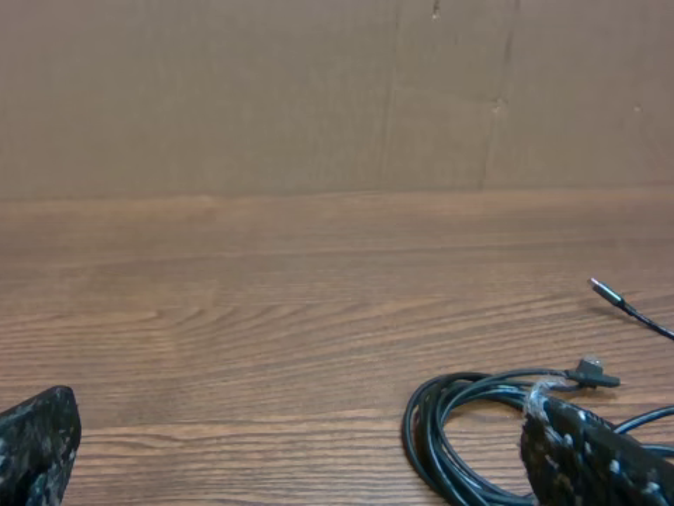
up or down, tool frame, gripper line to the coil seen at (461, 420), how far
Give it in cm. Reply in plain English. Aligning the fingers with the coil seen at (461, 420), as seen in the wrist camera, takes a vertical move of 15.7 cm down.
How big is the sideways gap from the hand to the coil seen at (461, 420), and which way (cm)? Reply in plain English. Laterally, the coil seen at (461, 420) lies away from the gripper tips by 10.1 cm right.
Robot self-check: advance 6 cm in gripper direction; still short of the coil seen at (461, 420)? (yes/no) yes
